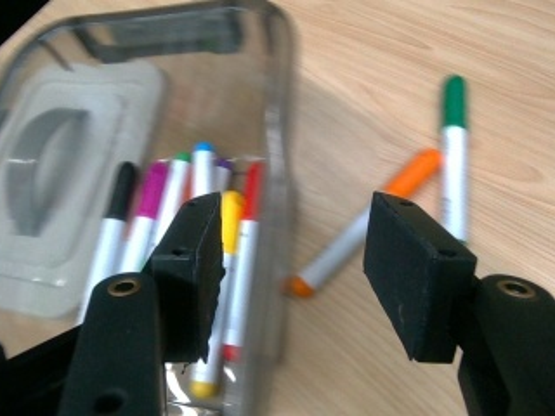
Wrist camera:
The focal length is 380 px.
- the surface at 384,33 camera distance (centimeters): 32
- the surface at 278,214 to the surface at 347,25 dist (centimeters): 26
- depth to the surface at 278,214 (centimeters): 14
